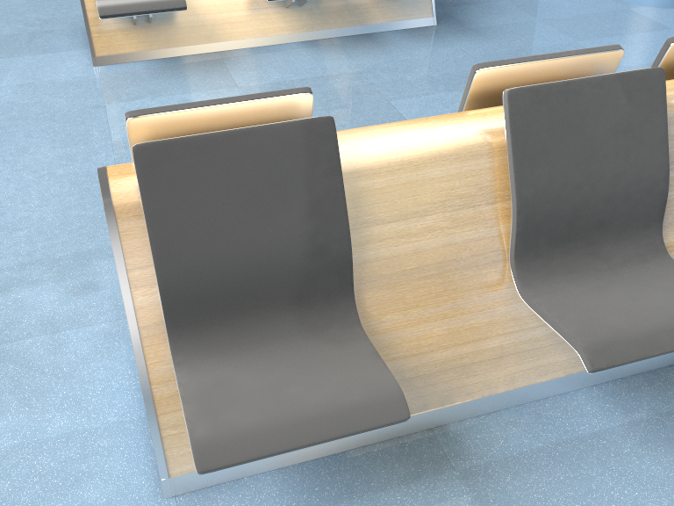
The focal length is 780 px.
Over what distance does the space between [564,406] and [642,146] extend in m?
0.79

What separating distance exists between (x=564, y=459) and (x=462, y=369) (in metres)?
0.37

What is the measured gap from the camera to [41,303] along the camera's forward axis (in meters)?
2.80

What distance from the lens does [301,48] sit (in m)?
4.99

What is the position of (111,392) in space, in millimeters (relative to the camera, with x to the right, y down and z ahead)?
(-697, 429, 2412)

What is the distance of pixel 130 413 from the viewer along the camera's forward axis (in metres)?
2.33

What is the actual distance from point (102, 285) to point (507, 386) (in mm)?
1515

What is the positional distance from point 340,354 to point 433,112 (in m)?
2.45

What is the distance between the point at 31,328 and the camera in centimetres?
268

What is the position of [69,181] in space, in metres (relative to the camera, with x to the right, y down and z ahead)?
(-1.21, -0.32, 3.56)

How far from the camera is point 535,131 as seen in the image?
2074 mm

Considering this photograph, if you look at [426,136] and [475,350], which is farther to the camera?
[475,350]

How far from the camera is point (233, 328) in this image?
6.51 feet

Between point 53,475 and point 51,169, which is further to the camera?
point 51,169

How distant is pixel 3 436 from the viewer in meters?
2.27

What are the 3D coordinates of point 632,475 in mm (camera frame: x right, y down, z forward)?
(799, 602, 2087)

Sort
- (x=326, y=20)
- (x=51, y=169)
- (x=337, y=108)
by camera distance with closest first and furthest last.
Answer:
(x=51, y=169)
(x=337, y=108)
(x=326, y=20)

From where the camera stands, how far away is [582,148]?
2.12m

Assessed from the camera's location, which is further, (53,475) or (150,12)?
(150,12)

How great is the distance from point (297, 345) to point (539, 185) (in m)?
0.78

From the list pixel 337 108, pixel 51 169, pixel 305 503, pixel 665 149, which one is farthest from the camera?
pixel 337 108

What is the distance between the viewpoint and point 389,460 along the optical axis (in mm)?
2154

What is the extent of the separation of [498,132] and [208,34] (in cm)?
325
